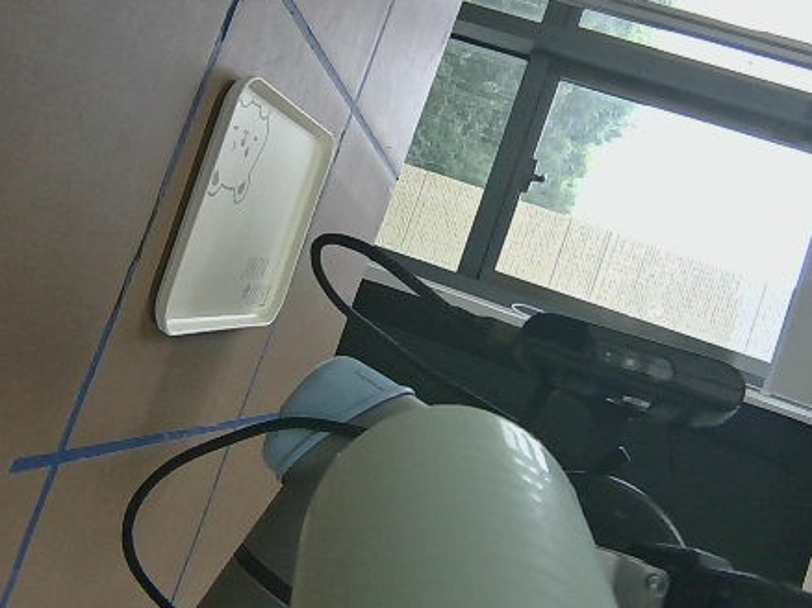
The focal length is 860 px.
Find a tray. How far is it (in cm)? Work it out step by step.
Location: (267, 160)
Endpoints: (209, 330), (287, 100)
Size in the image = sqrt((287 - 209)^2 + (330 - 100)^2) = 243 px
Actual size: about 22.5 cm
Depth = focal length * actual size / size in the image = 860 * 22.5 / 243 = 79.6 cm
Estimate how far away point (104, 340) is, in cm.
61.6
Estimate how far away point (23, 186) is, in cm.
46.7
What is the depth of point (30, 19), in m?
0.43
